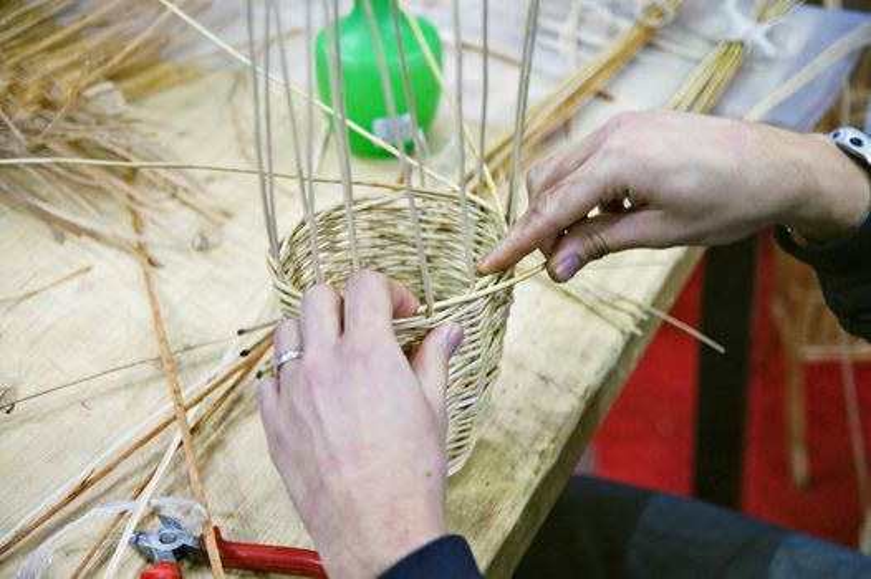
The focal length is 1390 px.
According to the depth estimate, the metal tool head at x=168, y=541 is 850 mm from the camera.
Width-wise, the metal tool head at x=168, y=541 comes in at 26 mm.
